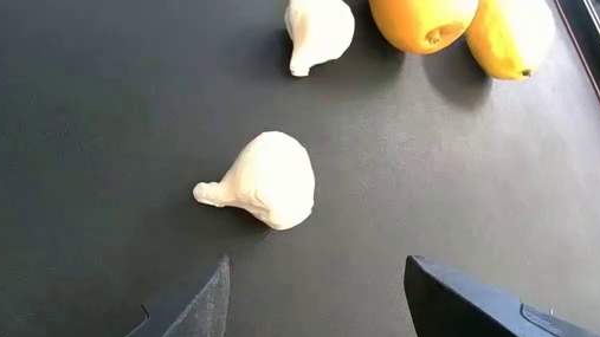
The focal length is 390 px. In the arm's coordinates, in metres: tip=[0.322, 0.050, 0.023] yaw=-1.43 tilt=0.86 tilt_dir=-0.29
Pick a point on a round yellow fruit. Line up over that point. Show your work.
Round yellow fruit: at (423, 24)
Going straight down, the gripper lands at: (272, 302)
Offset right in the picture ≈ 0.066 m
Offset up in the picture ≈ 0.140 m
Picture right, in the arm's axes = (cos(yaw), sin(yaw)) = (cos(-1.43), sin(-1.43)) = (0.140, -0.990)
Picture up, in the arm's axes = (-sin(yaw), cos(yaw)) = (0.990, 0.140)
Move = offset right × picture right + offset up × picture up = 0.066 × (0.140, -0.990) + 0.140 × (0.990, 0.140) = (0.148, -0.046) m
New position = tip + move = (0.322, 0.050) + (0.148, -0.046) = (0.470, 0.004) m
Distance to move = √(0.148² + (-0.046)²) = 0.155 m
Lined up before the move (within 0.02 m)? 0.155 ≥ 0.02, so no
